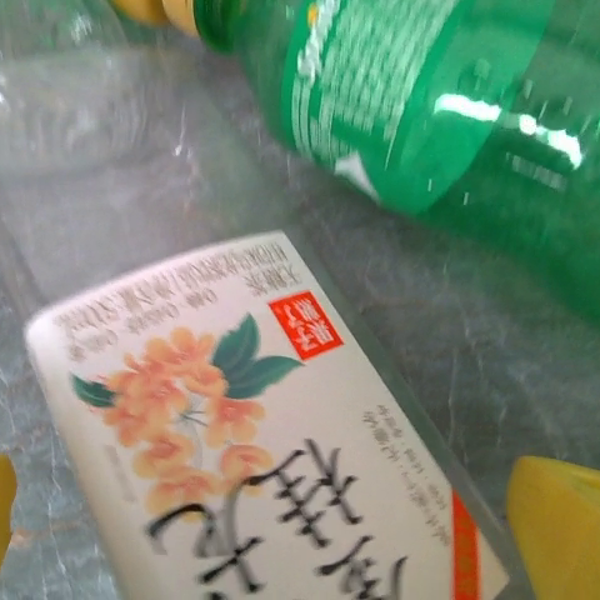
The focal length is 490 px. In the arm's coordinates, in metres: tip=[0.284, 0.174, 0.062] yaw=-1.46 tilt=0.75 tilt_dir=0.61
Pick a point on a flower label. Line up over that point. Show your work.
Flower label: at (251, 463)
Going straight down, the gripper lands at: (263, 479)
Offset right in the image: about 0.004 m
Offset up in the image: about 0.006 m
Image right, in the arm's axes = (cos(yaw), sin(yaw)) = (cos(-1.46), sin(-1.46)) = (0.111, -0.994)
Image up, in the arm's axes = (-sin(yaw), cos(yaw)) = (0.994, 0.111)
Move = offset right * image right + offset up * image up = 0.004 * (0.111, -0.994) + 0.006 * (0.994, 0.111) = (0.006, -0.003) m
Target = tip + move = (0.284, 0.174) + (0.006, -0.003) = (0.290, 0.171) m
Distance to move = sqrt(0.006^2 + (-0.003)^2) = 0.007 m
Lined up already (within 0.02 m)? 0.007 < 0.02, so yes
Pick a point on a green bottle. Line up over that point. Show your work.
Green bottle: at (490, 119)
Going straight down, the gripper lands at: (263, 479)
Offset right in the image: about 0.044 m
Offset up in the image: about 0.062 m
Image right, in the arm's axes = (cos(yaw), sin(yaw)) = (cos(-1.46), sin(-1.46)) = (0.111, -0.994)
Image up, in the arm's axes = (-sin(yaw), cos(yaw)) = (0.994, 0.111)
Move = offset right * image right + offset up * image up = 0.044 * (0.111, -0.994) + 0.062 * (0.994, 0.111) = (0.067, -0.037) m
Target = tip + move = (0.284, 0.174) + (0.067, -0.037) = (0.351, 0.137) m
Distance to move = sqrt(0.067^2 + (-0.037)^2) = 0.077 m
Lined up already (within 0.02 m)? 0.077 >= 0.02, so no
